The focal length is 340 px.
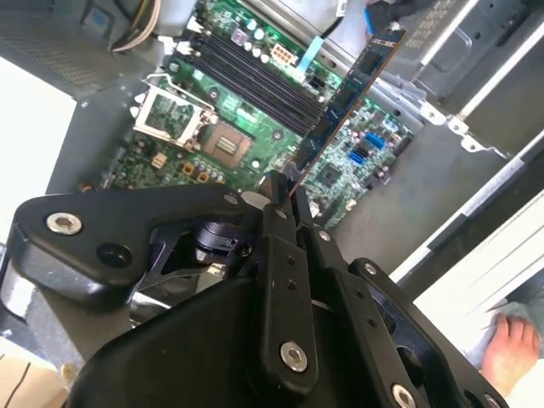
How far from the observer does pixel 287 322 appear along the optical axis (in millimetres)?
70

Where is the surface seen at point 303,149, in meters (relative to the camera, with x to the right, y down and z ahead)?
(0.015, -0.025, 0.158)

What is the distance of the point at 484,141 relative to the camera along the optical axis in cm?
20.5

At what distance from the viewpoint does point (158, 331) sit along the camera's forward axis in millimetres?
62

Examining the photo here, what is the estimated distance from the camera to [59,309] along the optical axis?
6.3cm

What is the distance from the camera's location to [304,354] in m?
0.065

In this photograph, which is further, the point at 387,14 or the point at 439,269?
the point at 387,14

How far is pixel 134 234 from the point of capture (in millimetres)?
77

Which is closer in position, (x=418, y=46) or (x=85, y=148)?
(x=418, y=46)

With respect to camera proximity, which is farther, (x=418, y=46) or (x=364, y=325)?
(x=418, y=46)

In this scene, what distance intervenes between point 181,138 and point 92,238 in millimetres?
288

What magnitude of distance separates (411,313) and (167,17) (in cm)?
32.0

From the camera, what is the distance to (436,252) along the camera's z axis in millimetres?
230

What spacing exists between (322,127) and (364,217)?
232 mm

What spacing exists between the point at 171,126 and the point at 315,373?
1.053 feet

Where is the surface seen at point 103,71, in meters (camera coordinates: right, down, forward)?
(-0.126, -0.099, 0.250)

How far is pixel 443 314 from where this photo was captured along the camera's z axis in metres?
0.504

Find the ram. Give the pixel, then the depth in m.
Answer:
(353, 89), 0.141 m
